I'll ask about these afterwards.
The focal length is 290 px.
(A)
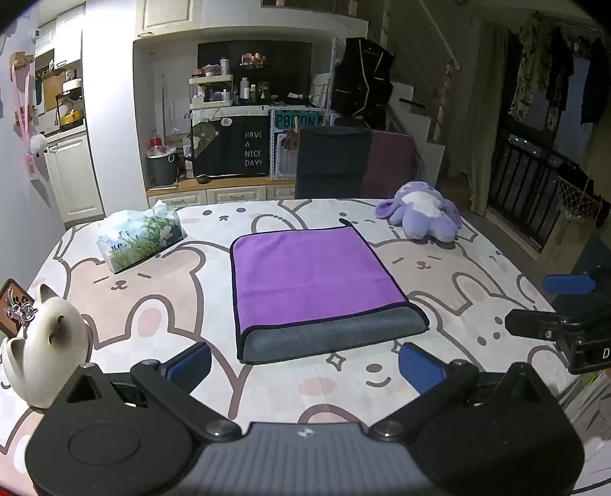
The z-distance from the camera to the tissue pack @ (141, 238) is 49.6 cm.
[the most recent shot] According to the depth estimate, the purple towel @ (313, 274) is 52.2 cm from the camera.
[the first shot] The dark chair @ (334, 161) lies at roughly 133.5 cm from the camera.
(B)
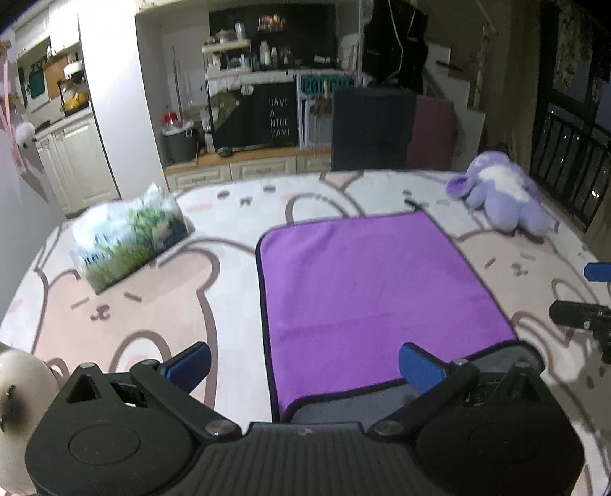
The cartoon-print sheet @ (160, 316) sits 31.4 cm from the camera.
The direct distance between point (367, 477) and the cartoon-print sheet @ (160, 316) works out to 32.8 cm.
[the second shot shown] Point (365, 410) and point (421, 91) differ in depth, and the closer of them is point (365, 410).
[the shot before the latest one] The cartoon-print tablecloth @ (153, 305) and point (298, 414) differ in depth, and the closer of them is point (298, 414).
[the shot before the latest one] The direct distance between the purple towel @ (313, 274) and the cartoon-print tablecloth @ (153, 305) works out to 29.2 cm.
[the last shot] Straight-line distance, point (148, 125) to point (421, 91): 195.3 cm.
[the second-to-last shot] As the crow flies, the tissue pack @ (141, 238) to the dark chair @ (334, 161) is 108.5 cm.
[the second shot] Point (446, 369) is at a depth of 9.8 cm.
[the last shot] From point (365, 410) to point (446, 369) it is 15.1 cm.
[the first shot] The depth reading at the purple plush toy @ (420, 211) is 64.8 cm.
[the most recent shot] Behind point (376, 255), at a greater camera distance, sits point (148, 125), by 118.4 cm.
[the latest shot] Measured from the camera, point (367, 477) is 4.4 cm away.
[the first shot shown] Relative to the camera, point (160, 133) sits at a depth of 204.0 cm.
